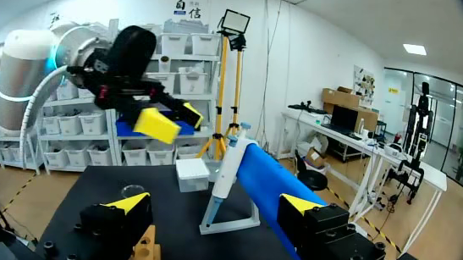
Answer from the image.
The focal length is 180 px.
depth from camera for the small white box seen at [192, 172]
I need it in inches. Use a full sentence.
Relative to the camera, the small white box seen at [192, 172] sits at a depth of 23.5 in.
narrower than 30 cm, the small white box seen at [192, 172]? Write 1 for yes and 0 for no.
1
